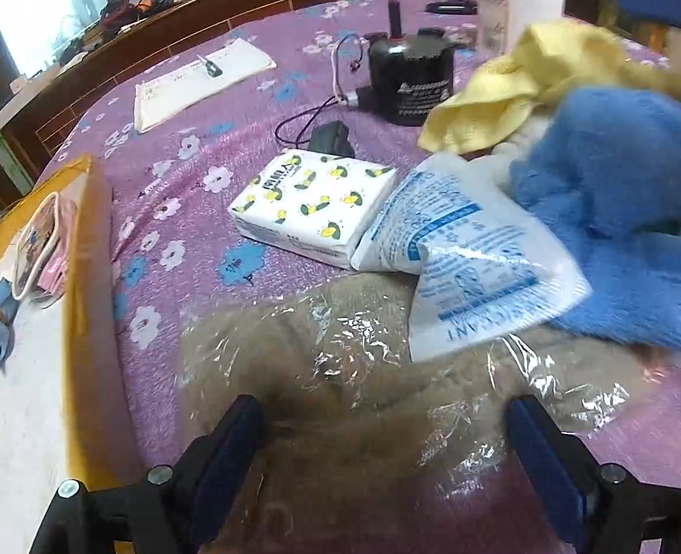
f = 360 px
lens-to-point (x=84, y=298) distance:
15 centimeters.
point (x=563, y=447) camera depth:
7 centimeters.
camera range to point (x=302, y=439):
12 centimeters.
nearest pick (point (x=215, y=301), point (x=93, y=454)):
Point (x=93, y=454).
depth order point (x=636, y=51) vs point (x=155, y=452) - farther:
Point (x=636, y=51).
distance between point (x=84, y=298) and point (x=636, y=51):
61 centimeters.
